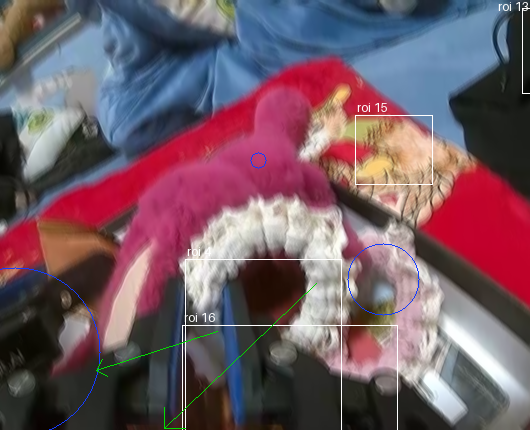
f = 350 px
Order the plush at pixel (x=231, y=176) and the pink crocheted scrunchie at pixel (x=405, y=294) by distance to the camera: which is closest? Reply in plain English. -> the pink crocheted scrunchie
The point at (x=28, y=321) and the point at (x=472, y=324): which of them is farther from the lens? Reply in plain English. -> That's the point at (x=472, y=324).
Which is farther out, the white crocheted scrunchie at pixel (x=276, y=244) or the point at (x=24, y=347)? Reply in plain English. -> That would be the white crocheted scrunchie at pixel (x=276, y=244).
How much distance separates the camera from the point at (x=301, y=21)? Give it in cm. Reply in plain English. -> 60.8 centimetres.
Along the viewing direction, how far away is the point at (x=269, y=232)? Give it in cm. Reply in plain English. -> The depth is 11.8 centimetres.
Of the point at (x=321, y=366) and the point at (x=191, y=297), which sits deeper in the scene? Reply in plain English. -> The point at (x=191, y=297) is further.
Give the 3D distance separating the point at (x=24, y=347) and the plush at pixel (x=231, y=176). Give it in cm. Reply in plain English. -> They're about 10.3 centimetres apart.
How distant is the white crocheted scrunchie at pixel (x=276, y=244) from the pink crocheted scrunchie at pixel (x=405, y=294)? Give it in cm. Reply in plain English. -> I get 5.2 centimetres.
